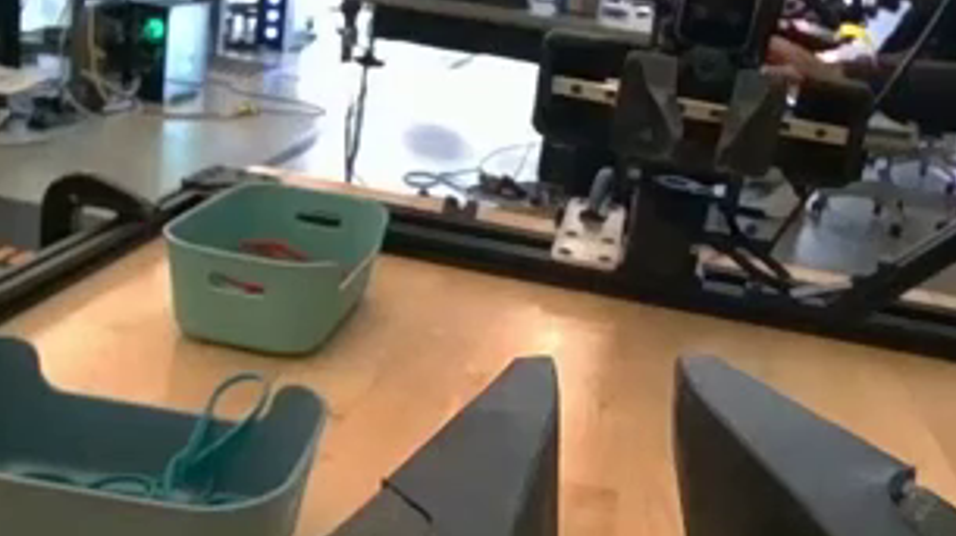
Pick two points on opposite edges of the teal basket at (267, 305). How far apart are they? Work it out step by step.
Actual size ≈ 11.2 cm
Edge pixels: (171, 249), (365, 285)
Size in the image = √((365 − 171)² + (285 − 249)²) = 197 px
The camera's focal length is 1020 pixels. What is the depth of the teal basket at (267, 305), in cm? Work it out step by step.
Depth = focal length × actual size ÷ size in the image = 1020 × 11.2 ÷ 197 = 58.0 cm
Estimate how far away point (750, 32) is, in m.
0.58
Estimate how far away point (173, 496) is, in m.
0.41
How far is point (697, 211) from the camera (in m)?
0.75
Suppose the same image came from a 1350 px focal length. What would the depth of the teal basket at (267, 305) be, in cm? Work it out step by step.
Depth = focal length × actual size ÷ size in the image = 1350 × 11.2 ÷ 197 = 76.8 cm
